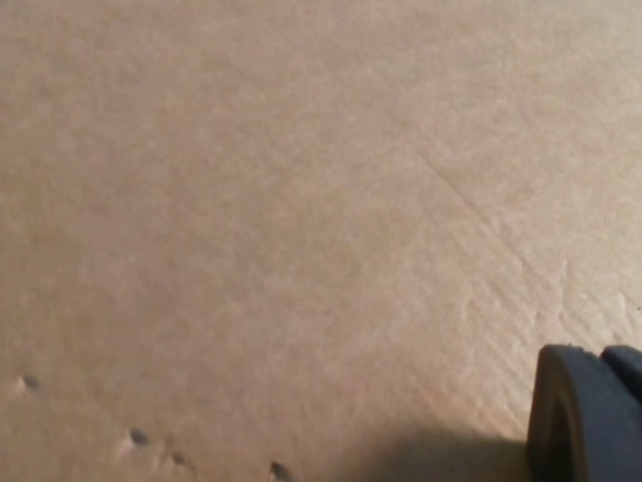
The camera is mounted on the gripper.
Q1. Next, the distance between the surface at (474, 164) and the surface at (591, 367). I need it in centimetres.
A1. 7.4 cm

Q2. Find the depth of the surface at (159, 19). I need it in centimetres.
A2. About 16.6 cm.

Q3. Under 39 cm from the camera, the surface at (377, 168)? Write 1 for yes and 0 for no.
A3. 1

Q4. distance from camera to the surface at (545, 208) in centimetres?
A4. Roughly 16.9 cm.

Q5. For this image, is the surface at (575, 155) less than 40 cm away from the camera? Write 1 for yes and 0 for no.
A5. 1

Q6. What's the distance to the surface at (474, 164) from the camera position in centimetres?
A6. 17.1 cm.

Q7. Which one is closer to the lens, the surface at (229, 244) or the surface at (591, 367), in this image?
A7. The surface at (591, 367), I think.

Q8. Compute the norm of the vector from the surface at (545, 208) to the surface at (575, 155). I need it in centimetres.
A8. Around 2.6 cm.

